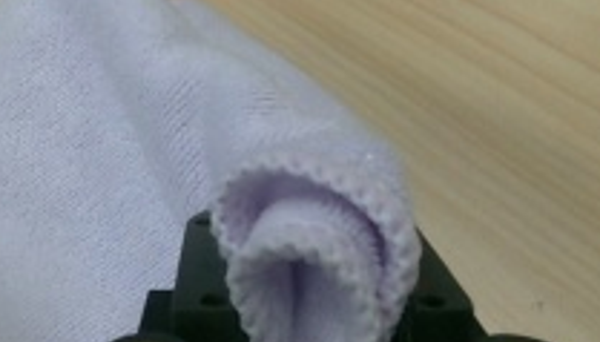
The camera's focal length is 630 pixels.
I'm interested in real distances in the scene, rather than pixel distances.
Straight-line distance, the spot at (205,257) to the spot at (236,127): 2.8 cm.
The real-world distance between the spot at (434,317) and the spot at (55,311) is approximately 9.5 cm.
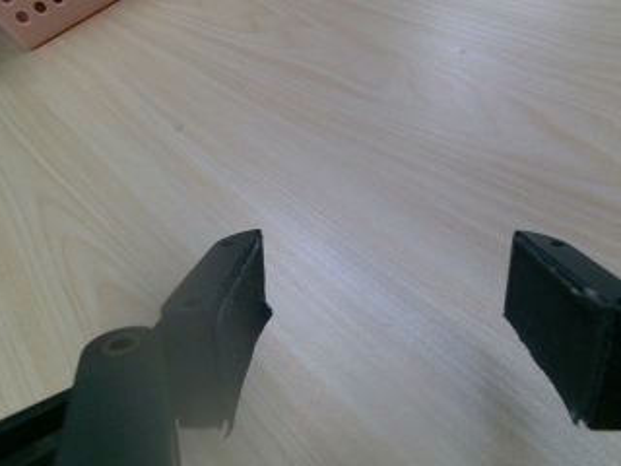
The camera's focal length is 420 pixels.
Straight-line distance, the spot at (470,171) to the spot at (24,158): 25.8 cm.
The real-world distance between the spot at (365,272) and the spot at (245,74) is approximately 16.1 cm.
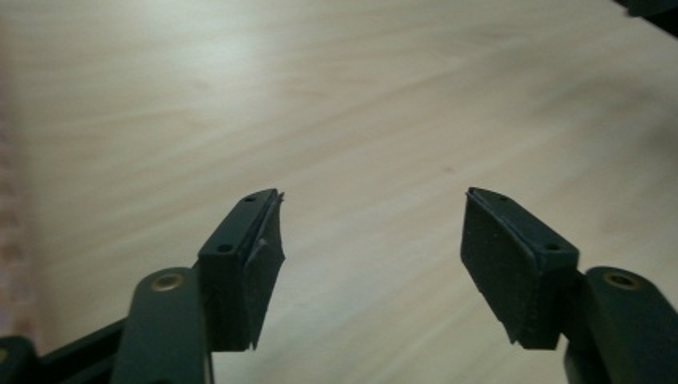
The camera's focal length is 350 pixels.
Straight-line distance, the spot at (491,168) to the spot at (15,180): 26.0 cm.
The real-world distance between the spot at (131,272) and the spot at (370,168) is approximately 13.2 cm.
